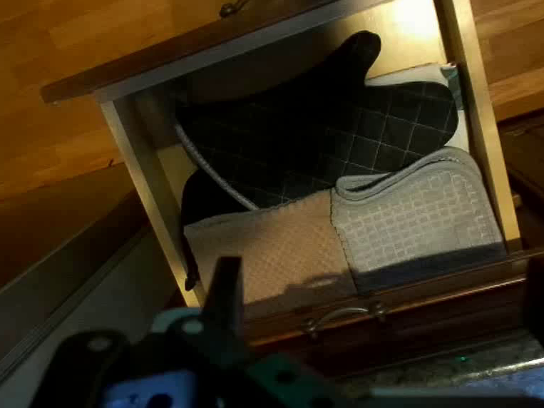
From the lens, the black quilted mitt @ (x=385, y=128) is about six hundred thirty-nine millimetres away.
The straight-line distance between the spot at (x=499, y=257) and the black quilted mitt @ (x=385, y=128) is two hundred fourteen millimetres.
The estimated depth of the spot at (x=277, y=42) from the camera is six hundred sixty-four millimetres.
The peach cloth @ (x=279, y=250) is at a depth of six hundred ninety-seven millimetres.
